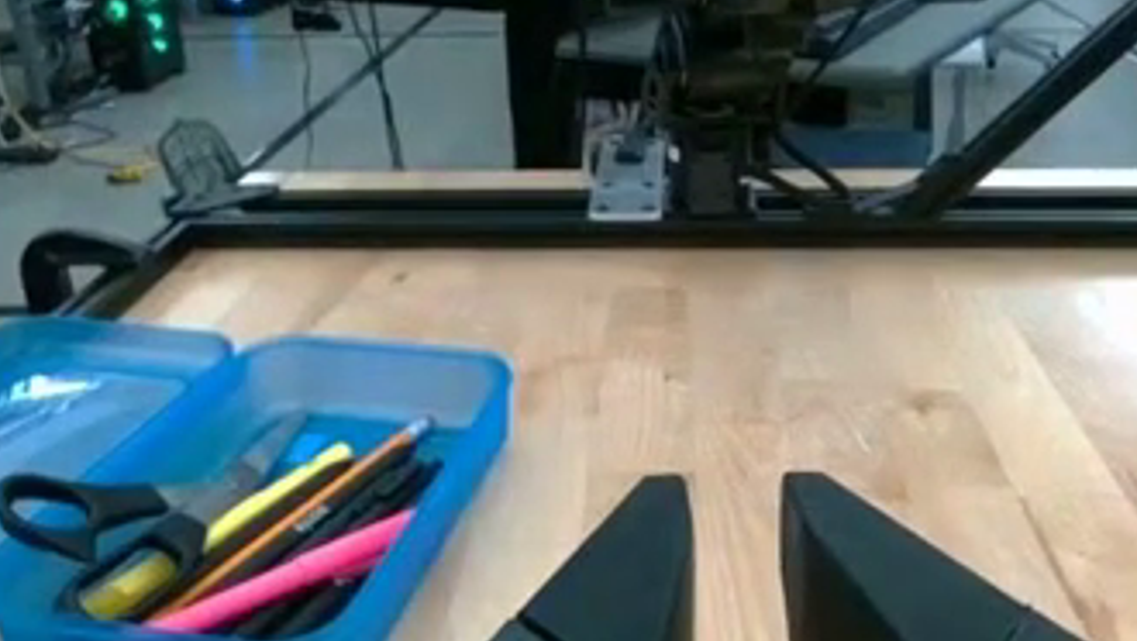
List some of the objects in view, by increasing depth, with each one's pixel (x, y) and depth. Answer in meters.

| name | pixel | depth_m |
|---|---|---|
| yellow marker | [125, 591] | 0.418 |
| pink marker | [349, 556] | 0.444 |

